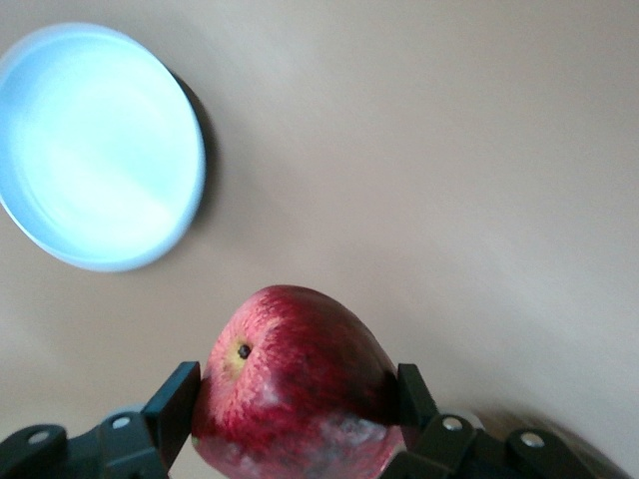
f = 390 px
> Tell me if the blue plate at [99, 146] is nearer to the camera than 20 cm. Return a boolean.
False
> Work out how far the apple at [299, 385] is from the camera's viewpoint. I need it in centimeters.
12.1 cm
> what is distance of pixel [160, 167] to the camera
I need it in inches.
13.5 in
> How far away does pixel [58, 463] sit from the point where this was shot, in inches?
3.9 in
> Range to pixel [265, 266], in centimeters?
36.0 cm
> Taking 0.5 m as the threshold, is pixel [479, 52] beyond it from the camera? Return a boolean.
False
